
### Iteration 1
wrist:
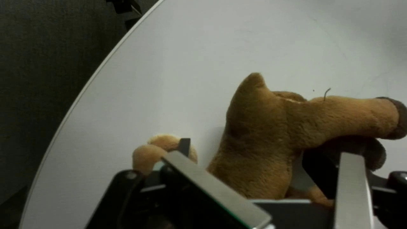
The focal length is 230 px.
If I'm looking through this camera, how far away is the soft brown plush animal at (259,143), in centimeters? 13.8 cm.
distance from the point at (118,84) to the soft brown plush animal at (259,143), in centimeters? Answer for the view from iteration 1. 11.5 cm.

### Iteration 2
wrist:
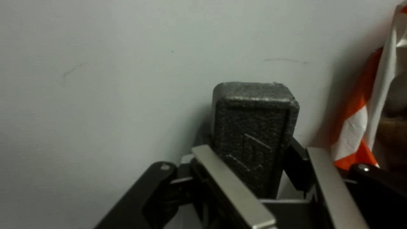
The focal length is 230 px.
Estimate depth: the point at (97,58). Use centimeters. 16.3 cm.
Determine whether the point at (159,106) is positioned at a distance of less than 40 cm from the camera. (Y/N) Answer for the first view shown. Y.
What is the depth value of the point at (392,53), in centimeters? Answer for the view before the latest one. 17.7 cm.

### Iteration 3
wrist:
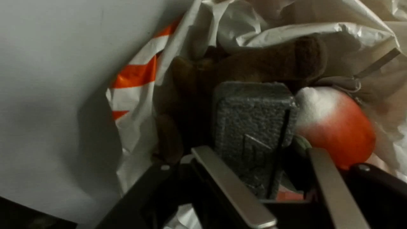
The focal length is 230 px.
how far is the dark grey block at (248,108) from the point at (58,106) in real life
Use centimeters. 26.1 cm.
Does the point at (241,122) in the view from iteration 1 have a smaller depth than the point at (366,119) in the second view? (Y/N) Y.
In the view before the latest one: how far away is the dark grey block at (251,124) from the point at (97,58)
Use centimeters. 11.4 cm.
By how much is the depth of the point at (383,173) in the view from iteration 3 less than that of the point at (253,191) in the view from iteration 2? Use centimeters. 5.0 cm.
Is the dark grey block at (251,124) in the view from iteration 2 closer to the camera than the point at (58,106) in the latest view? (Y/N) Y.
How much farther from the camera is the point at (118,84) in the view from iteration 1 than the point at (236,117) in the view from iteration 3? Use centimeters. 4.3 cm.
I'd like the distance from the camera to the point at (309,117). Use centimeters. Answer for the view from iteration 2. 18.5 cm.
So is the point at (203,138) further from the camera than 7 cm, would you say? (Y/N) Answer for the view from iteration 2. Y.
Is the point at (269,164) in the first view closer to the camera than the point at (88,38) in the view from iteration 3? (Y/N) Y.
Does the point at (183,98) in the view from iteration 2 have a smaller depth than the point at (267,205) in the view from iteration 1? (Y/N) N.
